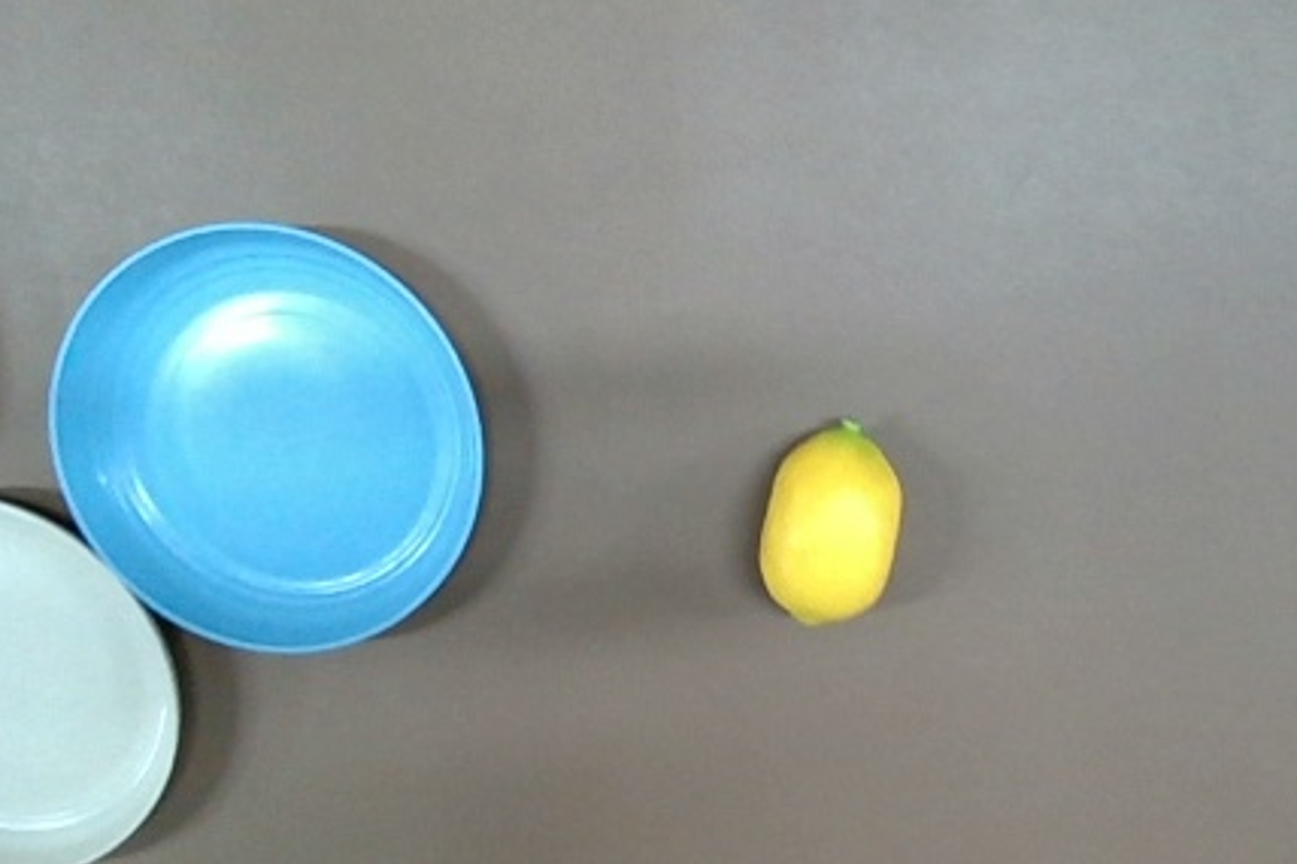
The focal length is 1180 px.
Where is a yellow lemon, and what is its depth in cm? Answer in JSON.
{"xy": [831, 522], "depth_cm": 47.6}
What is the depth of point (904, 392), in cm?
53.7
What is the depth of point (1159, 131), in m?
0.509
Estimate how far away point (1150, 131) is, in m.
0.509
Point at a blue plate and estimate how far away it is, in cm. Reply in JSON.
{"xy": [265, 438], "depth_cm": 54.1}
